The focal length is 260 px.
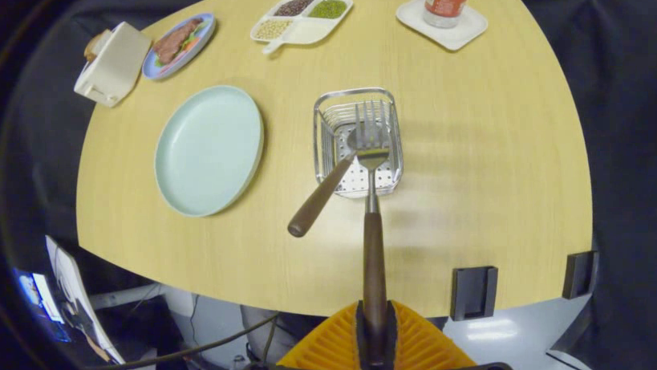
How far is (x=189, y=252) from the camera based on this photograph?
13.59 inches

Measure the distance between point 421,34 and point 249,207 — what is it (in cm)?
39.1

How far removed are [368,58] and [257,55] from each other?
196mm

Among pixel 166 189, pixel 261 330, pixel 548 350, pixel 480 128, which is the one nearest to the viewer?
pixel 480 128

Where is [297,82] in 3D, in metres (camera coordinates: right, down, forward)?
(-0.053, -0.172, 0.354)

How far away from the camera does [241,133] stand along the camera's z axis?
34.7cm

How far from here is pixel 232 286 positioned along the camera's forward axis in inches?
12.63

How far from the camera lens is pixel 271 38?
1.206 feet

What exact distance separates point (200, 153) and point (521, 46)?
0.561 meters

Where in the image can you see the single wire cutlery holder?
(357, 139)

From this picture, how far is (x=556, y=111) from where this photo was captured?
0.852 feet

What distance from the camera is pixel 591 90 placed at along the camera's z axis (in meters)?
0.448

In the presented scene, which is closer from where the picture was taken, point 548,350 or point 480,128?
point 480,128

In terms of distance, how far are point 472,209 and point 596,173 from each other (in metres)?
0.708

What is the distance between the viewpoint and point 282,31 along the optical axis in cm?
36.5

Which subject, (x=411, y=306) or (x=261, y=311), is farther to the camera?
(x=261, y=311)

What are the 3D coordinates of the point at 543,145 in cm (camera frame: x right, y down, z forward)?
(28.9, -6.8, 26.0)

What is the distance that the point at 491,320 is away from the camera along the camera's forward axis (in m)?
0.851
